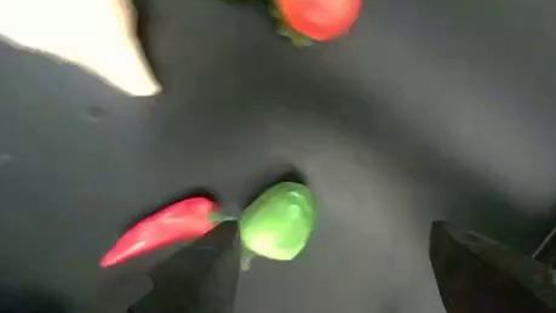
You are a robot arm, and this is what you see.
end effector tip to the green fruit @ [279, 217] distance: 63 millimeters
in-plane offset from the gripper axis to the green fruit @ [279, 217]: left 23 millimeters; down 20 millimeters
